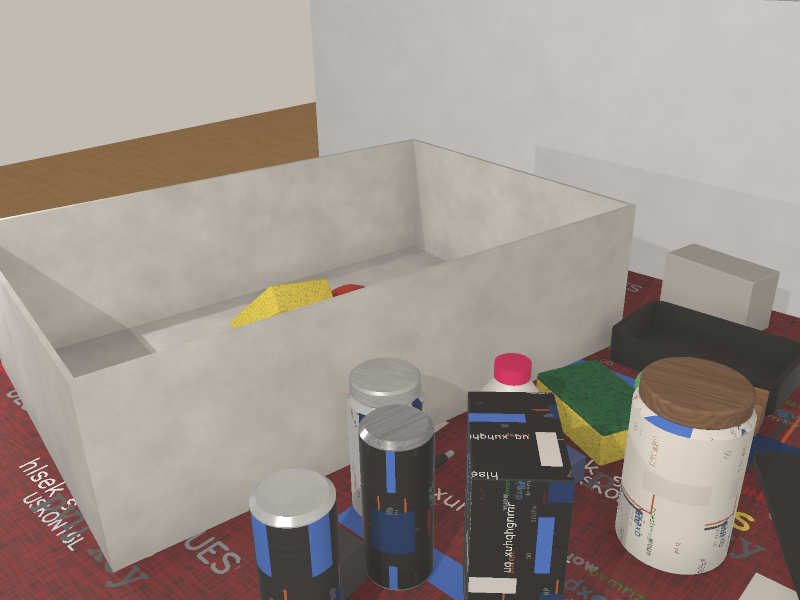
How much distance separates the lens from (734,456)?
523 mm

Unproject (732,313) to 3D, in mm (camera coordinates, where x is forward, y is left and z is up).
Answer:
(900, -394, -16)

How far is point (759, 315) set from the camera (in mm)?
904

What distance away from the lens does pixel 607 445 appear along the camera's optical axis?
0.68m

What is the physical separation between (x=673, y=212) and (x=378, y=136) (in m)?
0.62

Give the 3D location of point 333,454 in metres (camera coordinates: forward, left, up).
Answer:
(0.682, 0.060, -0.139)

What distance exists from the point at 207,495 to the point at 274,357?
125 mm

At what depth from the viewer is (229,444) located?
609 mm

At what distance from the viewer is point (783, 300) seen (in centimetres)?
107.8

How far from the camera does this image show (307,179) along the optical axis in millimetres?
1031

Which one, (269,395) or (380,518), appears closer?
(380,518)

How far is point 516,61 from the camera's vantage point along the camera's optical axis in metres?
1.25

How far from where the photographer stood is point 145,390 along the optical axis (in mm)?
547

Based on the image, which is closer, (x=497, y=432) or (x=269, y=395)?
(x=497, y=432)

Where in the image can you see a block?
[720, 285]

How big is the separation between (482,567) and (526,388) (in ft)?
0.62

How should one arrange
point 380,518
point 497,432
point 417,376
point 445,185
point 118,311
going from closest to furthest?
point 497,432, point 380,518, point 417,376, point 118,311, point 445,185

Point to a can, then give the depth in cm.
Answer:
(397,495), 52.0 cm

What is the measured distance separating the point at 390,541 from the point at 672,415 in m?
0.21
